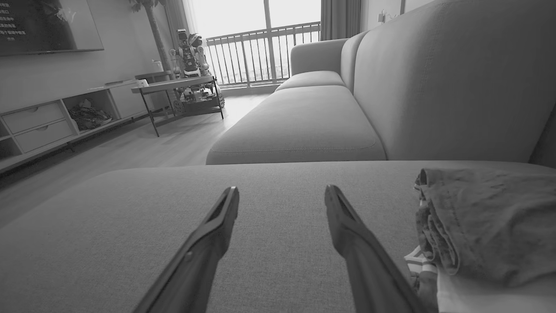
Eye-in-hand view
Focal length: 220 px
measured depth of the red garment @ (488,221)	0.6 feet
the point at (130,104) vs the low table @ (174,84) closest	the low table @ (174,84)
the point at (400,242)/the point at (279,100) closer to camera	the point at (400,242)
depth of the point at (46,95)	6.5 feet
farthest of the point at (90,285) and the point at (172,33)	the point at (172,33)
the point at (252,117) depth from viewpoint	3.0 feet
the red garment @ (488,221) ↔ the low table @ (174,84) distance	7.6 feet
